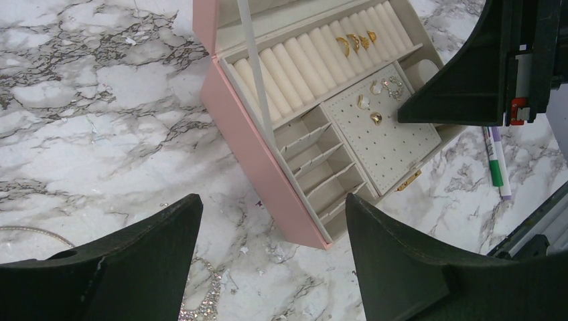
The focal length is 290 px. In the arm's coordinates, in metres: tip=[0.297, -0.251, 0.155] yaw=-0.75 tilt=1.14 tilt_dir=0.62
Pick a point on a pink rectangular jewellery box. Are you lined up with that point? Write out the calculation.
Pink rectangular jewellery box: at (285, 18)
Going straight down, the gripper lands at: (219, 214)
Offset right in the picture: about 0.030 m
Offset up in the picture: about 0.159 m
Picture right, in the arm's axes = (cos(yaw), sin(yaw)) = (cos(-0.75), sin(-0.75)) = (0.732, -0.682)
Picture up, in the arm's axes = (-sin(yaw), cos(yaw)) = (0.682, 0.732)
Move = offset right * picture right + offset up * picture up = 0.030 * (0.732, -0.682) + 0.159 * (0.682, 0.732) = (0.130, 0.096) m
Goal = tip + move = (0.297, -0.251) + (0.130, 0.096) = (0.427, -0.155) m
Distance to move = sqrt(0.130^2 + 0.096^2) = 0.162 m
Lined up (within 0.02 m)? 0.162 >= 0.02, so no
